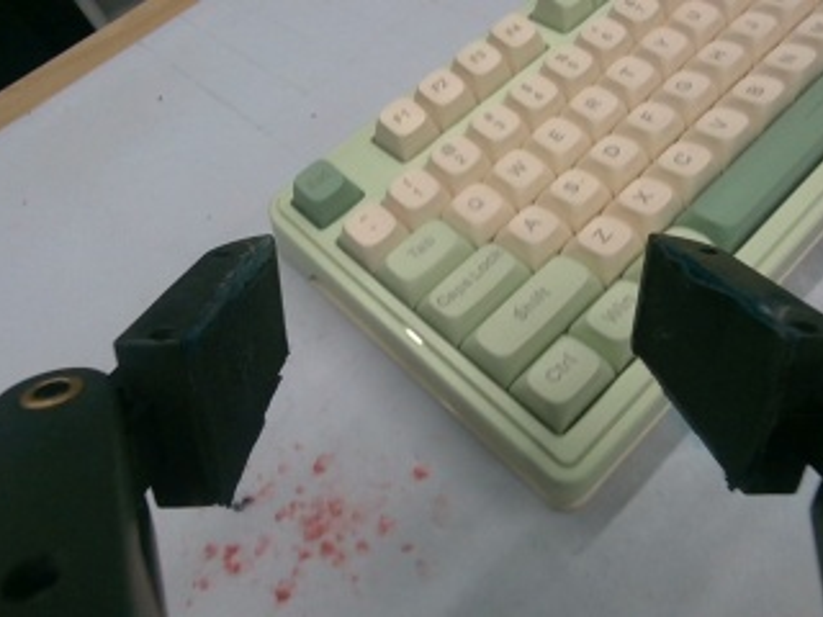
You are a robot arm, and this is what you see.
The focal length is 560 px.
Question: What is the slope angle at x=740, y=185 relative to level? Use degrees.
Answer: About 2 deg.

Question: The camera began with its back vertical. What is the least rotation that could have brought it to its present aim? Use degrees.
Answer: About 54 deg.

